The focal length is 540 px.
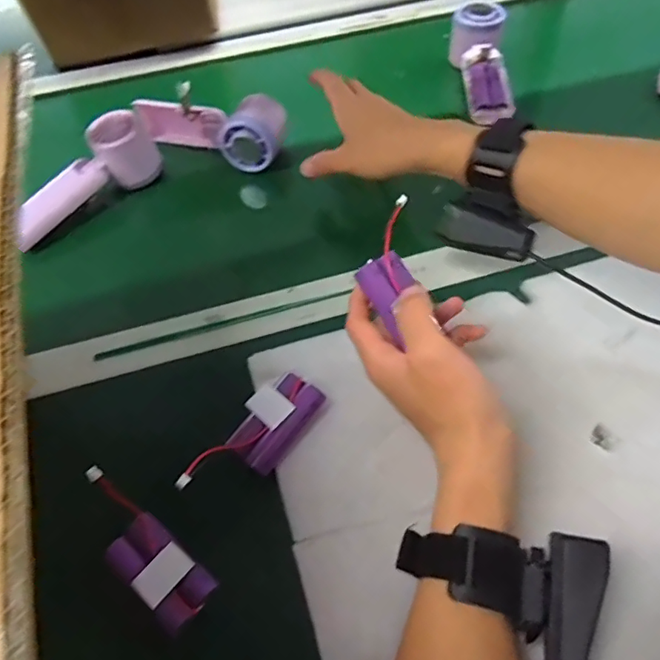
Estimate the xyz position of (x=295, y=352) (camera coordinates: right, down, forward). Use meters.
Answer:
(-0.025, 0.017, 0.396)

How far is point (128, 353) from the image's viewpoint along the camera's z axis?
41.3 centimetres

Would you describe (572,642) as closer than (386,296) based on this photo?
Yes

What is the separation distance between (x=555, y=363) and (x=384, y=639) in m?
0.224

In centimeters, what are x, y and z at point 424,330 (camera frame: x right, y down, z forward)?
(5.0, 0.1, 29.1)

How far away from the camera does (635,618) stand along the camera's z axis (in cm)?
29.0

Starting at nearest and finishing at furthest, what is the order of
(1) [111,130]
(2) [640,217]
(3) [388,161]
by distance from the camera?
(2) [640,217] → (3) [388,161] → (1) [111,130]

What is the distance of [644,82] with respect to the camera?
0.618 metres

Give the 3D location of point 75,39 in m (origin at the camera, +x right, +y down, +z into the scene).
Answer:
(-0.307, -0.350, 0.651)

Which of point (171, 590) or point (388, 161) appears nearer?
point (171, 590)

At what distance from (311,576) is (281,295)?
224 millimetres

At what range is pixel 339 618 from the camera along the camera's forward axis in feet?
0.960

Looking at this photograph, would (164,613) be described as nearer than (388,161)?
Yes

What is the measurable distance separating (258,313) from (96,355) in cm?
12.9

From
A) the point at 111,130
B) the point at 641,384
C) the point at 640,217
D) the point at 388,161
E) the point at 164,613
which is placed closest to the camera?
the point at 164,613

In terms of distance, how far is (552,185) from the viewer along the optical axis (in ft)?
1.190

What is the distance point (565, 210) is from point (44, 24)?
63.0 cm

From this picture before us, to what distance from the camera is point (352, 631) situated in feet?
0.951

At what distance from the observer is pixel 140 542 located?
31.7 cm

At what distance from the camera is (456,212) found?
405 millimetres

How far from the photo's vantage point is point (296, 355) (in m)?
0.395

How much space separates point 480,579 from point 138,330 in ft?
1.012

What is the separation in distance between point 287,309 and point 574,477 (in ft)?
0.790
